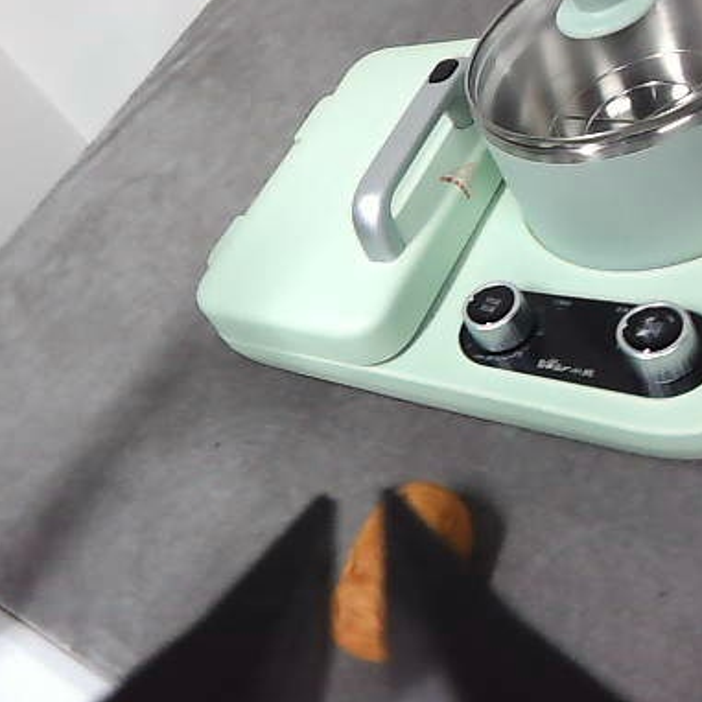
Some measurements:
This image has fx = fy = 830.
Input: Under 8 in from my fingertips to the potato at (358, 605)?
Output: No.
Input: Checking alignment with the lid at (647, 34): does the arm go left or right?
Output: Right.
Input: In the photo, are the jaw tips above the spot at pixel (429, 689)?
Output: Yes.
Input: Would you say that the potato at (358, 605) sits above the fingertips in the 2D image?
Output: No.
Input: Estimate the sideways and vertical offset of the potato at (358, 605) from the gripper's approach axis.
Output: 0.1 in to the right and 7.6 in down.
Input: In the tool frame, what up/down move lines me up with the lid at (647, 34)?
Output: 2.2 in up.
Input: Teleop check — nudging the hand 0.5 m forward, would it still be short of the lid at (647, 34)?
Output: No.
